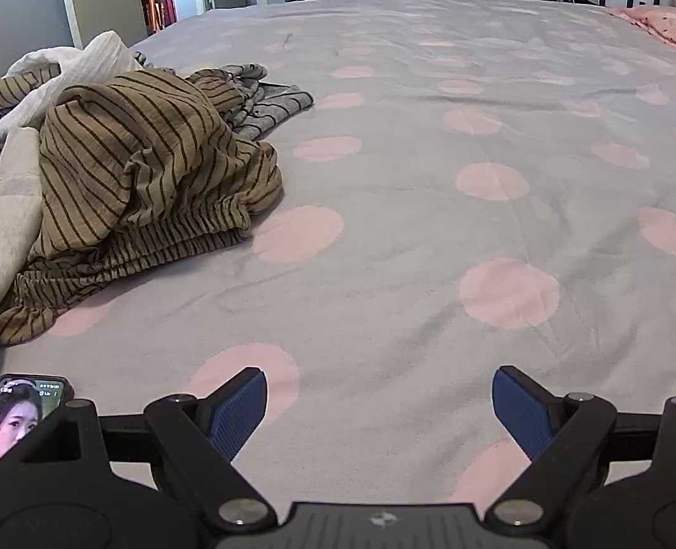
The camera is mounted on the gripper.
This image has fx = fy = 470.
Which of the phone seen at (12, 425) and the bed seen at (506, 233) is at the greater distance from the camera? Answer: The bed
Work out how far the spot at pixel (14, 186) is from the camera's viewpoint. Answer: 34.9 centimetres
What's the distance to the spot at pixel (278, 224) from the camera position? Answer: 38.9 centimetres
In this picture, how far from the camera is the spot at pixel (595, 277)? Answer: 30.9 centimetres
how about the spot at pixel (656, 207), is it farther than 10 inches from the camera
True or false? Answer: True
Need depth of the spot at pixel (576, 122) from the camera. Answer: 51.5 centimetres
